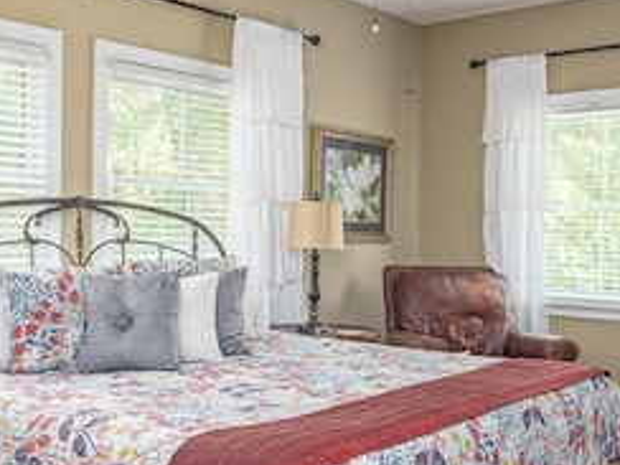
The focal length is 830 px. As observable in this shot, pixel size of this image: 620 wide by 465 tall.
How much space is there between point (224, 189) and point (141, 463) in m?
2.81

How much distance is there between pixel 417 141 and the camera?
6.47m

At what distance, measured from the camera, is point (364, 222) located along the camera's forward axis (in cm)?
592

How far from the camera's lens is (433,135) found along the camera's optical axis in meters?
6.41

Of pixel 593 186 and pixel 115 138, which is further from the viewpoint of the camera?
pixel 593 186

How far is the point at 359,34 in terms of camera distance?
19.3 feet

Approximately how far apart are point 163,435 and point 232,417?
0.86 feet

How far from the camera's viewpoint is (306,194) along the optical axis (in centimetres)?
536

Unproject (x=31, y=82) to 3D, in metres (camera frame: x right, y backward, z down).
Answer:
(-1.30, -3.79, -0.70)

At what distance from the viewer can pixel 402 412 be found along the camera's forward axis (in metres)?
2.40

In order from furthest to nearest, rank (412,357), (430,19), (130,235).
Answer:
(430,19), (130,235), (412,357)

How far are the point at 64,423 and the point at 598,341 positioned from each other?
419cm

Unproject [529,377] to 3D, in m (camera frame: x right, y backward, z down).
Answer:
(0.79, -3.04, 0.53)

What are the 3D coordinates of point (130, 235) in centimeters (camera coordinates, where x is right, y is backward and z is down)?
(-93, -420, 1)

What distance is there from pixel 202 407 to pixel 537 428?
1.11 m

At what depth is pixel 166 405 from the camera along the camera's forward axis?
2.49 m

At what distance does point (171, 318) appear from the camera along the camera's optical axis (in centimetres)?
323

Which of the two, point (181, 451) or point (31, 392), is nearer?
point (181, 451)

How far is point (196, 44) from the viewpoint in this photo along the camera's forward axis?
4.59m

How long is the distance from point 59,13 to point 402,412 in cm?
259

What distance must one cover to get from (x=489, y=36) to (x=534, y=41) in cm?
36

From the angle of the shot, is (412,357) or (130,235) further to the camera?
(130,235)

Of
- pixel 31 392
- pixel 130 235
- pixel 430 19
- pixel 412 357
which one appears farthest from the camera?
pixel 430 19
